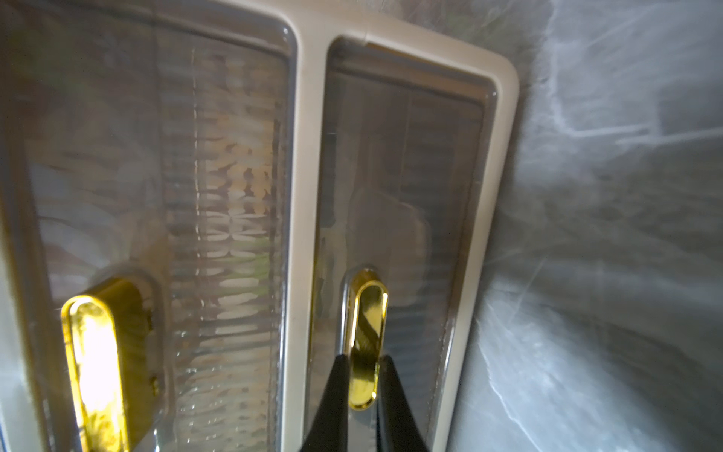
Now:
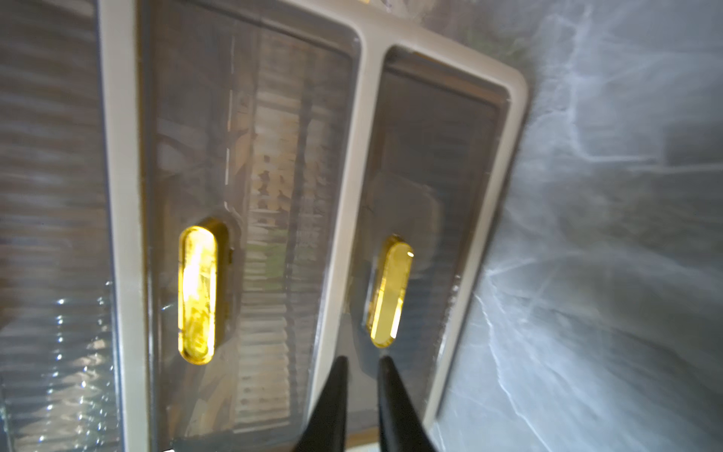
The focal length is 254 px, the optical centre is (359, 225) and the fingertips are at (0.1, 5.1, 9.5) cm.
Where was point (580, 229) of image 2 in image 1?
[568, 213]
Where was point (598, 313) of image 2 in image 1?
[591, 306]
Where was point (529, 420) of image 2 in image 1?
[523, 425]
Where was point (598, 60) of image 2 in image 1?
[579, 21]
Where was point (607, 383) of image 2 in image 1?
[604, 385]
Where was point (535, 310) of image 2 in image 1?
[523, 305]
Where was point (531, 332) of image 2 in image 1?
[521, 330]
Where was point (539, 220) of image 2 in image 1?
[523, 206]
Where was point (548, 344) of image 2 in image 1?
[539, 342]
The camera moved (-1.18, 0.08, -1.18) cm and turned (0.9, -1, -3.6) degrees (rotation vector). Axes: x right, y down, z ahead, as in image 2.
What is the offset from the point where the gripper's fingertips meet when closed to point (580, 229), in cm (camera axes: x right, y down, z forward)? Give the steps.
Match in image 1: (568, 213)
Lens distortion: small
With the camera's turn undone = (568, 213) rotated by (-0.9, 1, 3.6) degrees = (576, 230)
Disparity in x = 576 - 580 = -4 px, too small to triangulate
Depth ≈ 9.9 cm
Right of the camera = (x - centre x) · depth / focal length = (580 - 359) · 9.9 / 254 = 8.6 cm
Down from the camera = (y - centre y) · depth / focal length = (229 - 225) · 9.9 / 254 = 0.2 cm
From the fingertips = (right, down, depth) - fingertips = (8.6, 0.2, 9.9) - (0.1, 5.1, 9.5) = (8.5, -4.9, 0.4) cm
Between the fingers? no
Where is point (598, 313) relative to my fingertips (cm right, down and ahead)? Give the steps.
Match in image 1: (591, 306)
Lens distortion: small, but non-square pixels can throw off triangulation
Depth ≈ 9.2 cm
Right of the camera ≈ 8.7 cm
Down from the camera ≈ 3.0 cm
From the fingertips = (right, down, depth) - fingertips = (8.7, 3.0, 9.2) - (0.1, 5.1, 9.5) = (8.6, -2.1, -0.3) cm
Between the fingers? no
